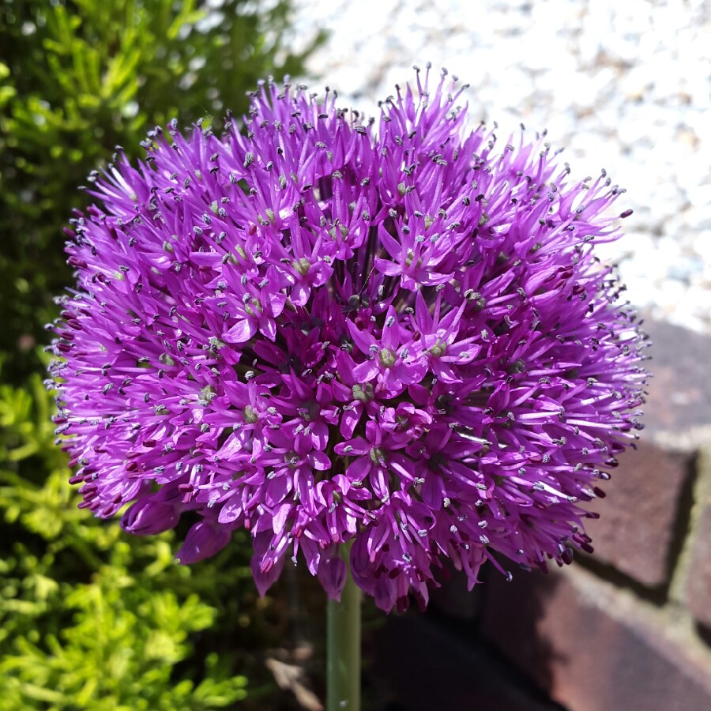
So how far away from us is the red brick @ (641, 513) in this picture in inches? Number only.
24.0
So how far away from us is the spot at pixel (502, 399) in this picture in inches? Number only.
15.2
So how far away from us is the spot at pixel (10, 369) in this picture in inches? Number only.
29.3
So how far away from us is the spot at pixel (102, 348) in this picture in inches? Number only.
16.2
